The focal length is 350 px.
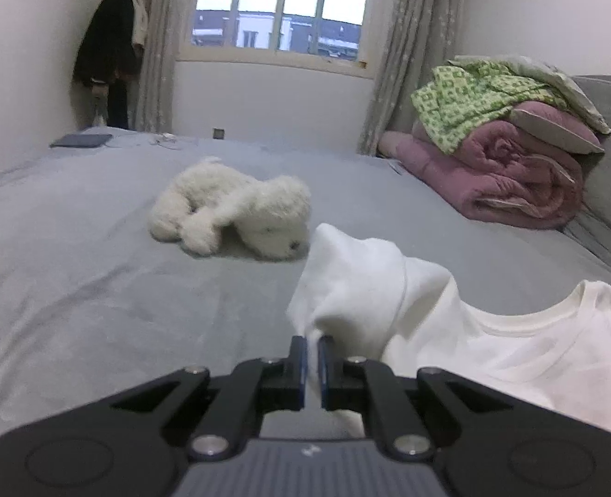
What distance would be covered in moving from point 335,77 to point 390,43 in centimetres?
45.9

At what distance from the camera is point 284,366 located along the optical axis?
10.7 cm

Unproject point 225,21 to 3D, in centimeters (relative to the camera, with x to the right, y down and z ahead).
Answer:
(-58.9, -166.3, 208.0)

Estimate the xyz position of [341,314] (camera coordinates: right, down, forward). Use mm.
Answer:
(16, 28, 147)

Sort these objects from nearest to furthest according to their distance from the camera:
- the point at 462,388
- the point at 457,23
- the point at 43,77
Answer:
the point at 462,388, the point at 43,77, the point at 457,23

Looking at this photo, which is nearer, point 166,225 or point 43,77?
point 166,225

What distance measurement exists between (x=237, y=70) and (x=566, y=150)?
81.89 inches

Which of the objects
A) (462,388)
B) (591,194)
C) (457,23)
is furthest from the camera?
(457,23)

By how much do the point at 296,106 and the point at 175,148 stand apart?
1371 millimetres

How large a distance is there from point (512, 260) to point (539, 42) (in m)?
1.482

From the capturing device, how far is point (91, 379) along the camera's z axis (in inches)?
10.00

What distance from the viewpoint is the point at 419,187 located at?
3.548 feet

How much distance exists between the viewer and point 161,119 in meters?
2.155

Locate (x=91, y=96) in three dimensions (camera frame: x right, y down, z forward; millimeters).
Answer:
(-1545, -1116, 1968)

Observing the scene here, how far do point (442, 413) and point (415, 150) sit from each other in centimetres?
123.8

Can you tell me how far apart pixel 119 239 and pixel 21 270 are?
173 millimetres

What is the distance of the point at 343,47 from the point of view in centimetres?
221.2

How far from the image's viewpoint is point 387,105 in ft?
6.869

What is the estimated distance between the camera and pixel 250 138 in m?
2.362

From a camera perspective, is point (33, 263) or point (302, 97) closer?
point (33, 263)

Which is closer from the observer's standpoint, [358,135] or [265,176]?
[265,176]

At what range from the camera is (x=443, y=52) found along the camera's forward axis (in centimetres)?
197.7

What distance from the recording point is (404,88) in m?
2.083
